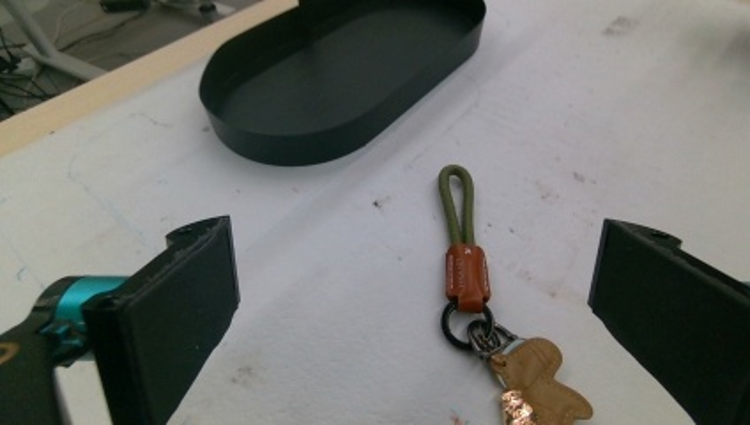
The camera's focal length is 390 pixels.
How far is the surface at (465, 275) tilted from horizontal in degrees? 7°
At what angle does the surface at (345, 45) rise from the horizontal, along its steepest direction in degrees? 1°
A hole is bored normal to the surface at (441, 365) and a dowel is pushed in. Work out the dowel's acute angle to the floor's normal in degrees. 0°
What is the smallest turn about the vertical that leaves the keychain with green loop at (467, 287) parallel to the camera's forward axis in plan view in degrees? 3°
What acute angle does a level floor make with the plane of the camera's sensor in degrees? 37°
